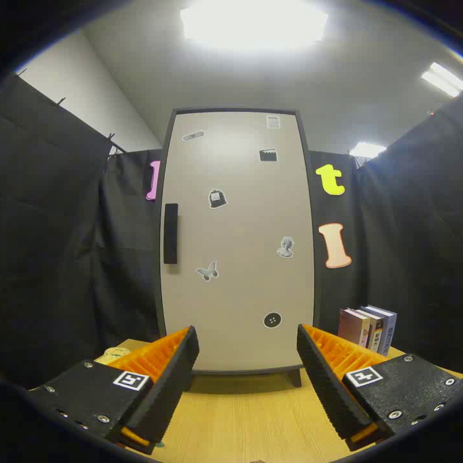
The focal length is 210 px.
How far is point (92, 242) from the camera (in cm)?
108.3
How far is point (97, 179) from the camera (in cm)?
114.3
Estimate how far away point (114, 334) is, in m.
0.994
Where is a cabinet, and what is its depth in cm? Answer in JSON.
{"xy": [237, 244], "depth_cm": 44.5}
